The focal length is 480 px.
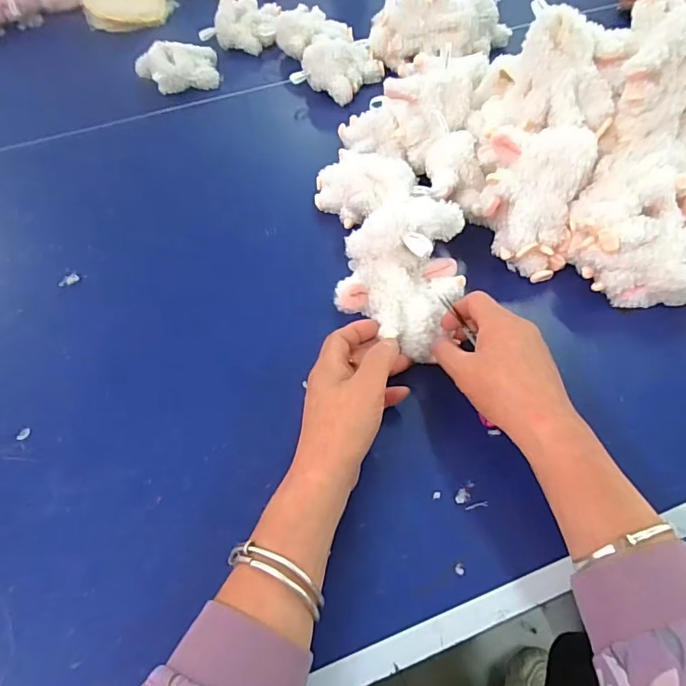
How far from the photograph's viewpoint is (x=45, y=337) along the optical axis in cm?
48.7

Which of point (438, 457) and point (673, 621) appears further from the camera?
point (438, 457)

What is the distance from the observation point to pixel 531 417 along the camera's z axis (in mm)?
331

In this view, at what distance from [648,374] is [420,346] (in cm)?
20.1

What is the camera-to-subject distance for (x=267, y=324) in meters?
0.478

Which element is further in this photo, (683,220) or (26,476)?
(683,220)

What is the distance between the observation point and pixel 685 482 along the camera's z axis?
1.198 feet

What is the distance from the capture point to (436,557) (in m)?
0.348

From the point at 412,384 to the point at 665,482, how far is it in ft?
0.678

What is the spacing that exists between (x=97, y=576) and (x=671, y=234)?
1.815ft

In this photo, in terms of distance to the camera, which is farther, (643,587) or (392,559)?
(392,559)

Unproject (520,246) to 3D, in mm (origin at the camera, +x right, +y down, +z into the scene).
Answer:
(172, -93, 463)

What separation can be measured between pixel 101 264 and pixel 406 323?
0.352 m

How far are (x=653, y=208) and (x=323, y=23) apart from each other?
60.1 centimetres

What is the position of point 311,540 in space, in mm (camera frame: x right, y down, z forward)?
(-20, 125, 304)

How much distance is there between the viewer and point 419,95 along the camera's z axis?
529mm

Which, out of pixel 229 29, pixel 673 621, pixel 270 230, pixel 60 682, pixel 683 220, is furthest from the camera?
pixel 229 29

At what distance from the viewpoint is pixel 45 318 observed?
0.500 m

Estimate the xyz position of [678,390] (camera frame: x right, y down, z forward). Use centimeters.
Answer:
(28.9, 4.1, 41.3)

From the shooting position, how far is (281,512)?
311 mm

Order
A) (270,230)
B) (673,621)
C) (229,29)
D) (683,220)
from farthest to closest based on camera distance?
(229,29)
(270,230)
(683,220)
(673,621)

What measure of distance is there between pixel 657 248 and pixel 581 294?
0.074 meters

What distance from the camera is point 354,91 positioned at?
70.6 cm
